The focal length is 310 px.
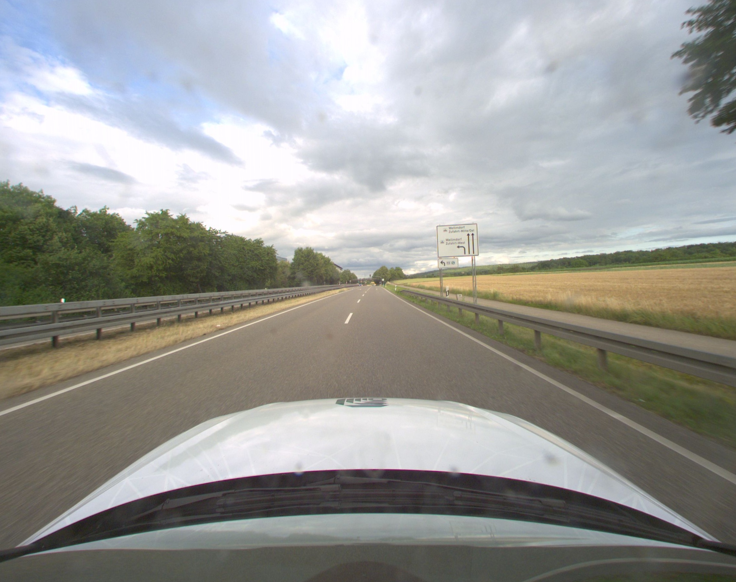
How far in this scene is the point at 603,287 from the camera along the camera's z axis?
29106mm

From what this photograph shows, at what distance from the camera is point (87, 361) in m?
6.06

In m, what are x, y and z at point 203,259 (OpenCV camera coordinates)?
(-18.07, -3.37, 33.42)

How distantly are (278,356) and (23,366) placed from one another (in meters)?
5.06

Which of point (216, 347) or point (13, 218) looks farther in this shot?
point (13, 218)

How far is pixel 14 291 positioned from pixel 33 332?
1798cm

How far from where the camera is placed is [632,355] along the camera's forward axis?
4.58 meters

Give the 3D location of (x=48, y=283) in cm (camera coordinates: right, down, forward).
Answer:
(-2144, -48, 2015)

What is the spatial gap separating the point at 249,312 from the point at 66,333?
8.83 meters

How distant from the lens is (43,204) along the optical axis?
32.0m

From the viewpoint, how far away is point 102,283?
24064 millimetres

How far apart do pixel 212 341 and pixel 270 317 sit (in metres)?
5.71

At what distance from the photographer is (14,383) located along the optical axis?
4.44 meters

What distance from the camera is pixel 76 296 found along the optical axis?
21.7 metres

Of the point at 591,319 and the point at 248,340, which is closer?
the point at 248,340

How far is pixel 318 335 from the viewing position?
29.2 feet

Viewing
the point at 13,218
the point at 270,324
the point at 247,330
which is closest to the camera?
the point at 247,330

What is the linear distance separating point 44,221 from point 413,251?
117 feet

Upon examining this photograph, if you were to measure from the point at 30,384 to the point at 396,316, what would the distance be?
1110 centimetres

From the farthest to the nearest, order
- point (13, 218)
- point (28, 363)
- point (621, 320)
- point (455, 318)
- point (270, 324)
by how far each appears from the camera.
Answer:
1. point (13, 218)
2. point (621, 320)
3. point (455, 318)
4. point (270, 324)
5. point (28, 363)

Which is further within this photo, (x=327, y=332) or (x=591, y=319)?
(x=591, y=319)

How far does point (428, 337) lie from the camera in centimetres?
851

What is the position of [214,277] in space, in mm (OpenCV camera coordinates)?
(-20026, -1784, 39939)
